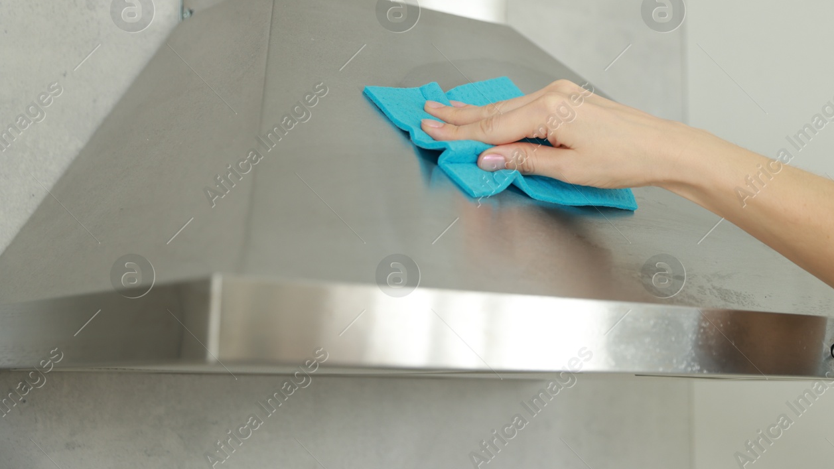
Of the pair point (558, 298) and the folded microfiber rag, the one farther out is the folded microfiber rag.
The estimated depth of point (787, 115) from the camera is 117 cm.
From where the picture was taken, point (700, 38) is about 132 cm away.
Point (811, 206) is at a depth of 66 cm.
